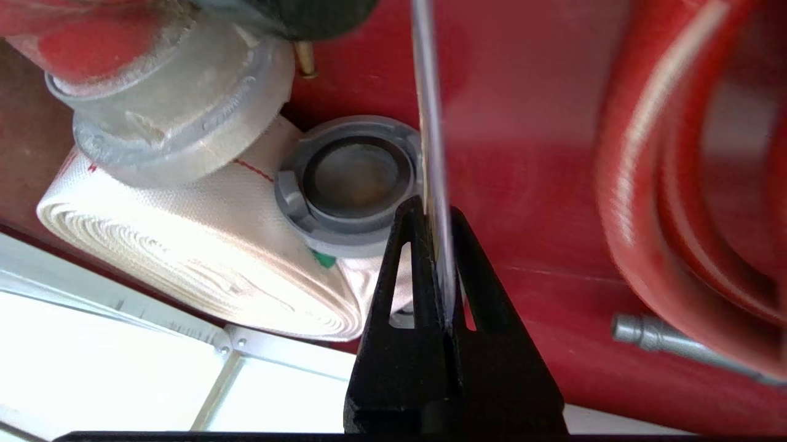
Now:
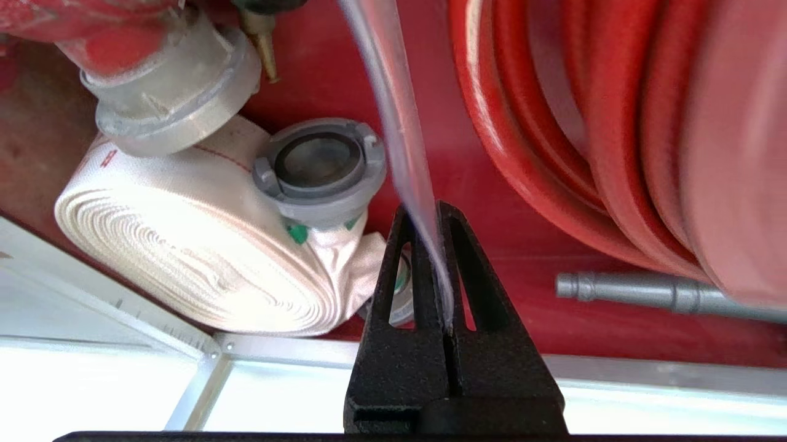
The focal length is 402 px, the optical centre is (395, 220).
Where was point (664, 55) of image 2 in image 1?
out of view
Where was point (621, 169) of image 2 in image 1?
out of view
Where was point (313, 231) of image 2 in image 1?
[344, 258]
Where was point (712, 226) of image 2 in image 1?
out of view
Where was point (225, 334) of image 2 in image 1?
[236, 327]
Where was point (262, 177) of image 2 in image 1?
[286, 198]
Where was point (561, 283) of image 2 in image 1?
[621, 327]
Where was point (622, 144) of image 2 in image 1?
out of view
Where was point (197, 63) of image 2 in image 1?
[205, 70]
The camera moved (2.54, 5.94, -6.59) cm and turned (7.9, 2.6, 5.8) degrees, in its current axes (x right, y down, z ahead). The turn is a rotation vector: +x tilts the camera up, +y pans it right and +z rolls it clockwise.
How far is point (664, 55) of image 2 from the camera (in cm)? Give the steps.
Match in image 1: out of view, so can't triangulate
Depth by eye ≈ 13.1 cm
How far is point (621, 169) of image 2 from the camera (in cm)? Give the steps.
Match in image 1: out of view, so can't triangulate
Depth by eye ≈ 16.9 cm
